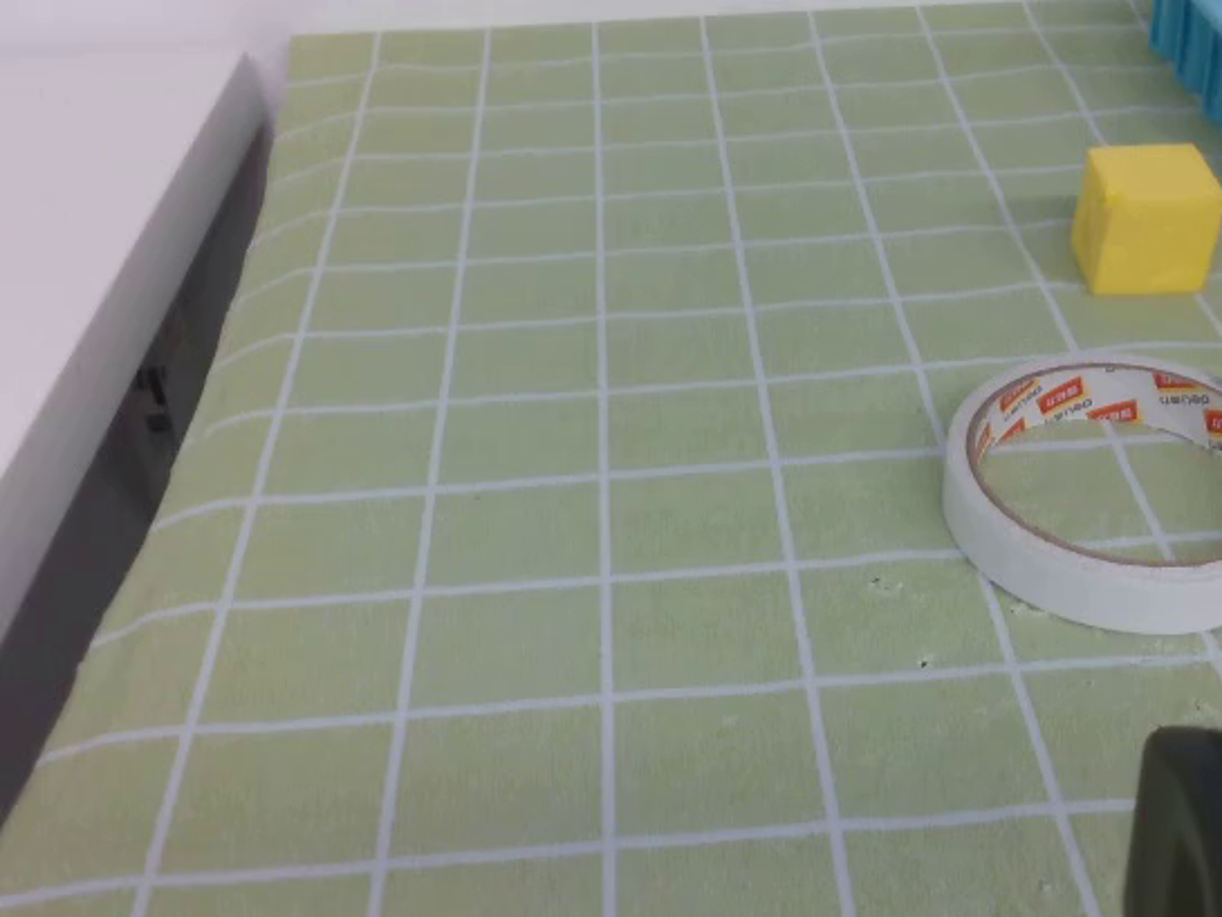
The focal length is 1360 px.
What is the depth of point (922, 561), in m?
0.363
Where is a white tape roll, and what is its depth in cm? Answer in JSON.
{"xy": [1126, 494], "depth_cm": 38.1}
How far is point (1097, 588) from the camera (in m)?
0.337
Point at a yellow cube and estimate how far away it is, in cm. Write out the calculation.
Pixel: (1144, 216)
Edges: (1149, 144), (1149, 294)
Size in the image = 294 - 144 = 150 px
Real size ~ 5.0 cm
Depth = focal length * real size / size in the image = 1360 * 5.0 / 150 = 45.3 cm
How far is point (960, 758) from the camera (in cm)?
31.3
